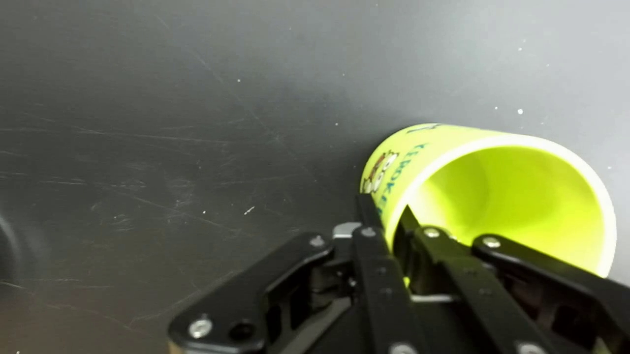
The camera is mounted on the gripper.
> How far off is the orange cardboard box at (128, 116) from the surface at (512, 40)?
I can't answer that: there isn't an orange cardboard box in the photo.
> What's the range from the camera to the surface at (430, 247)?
4.7 in
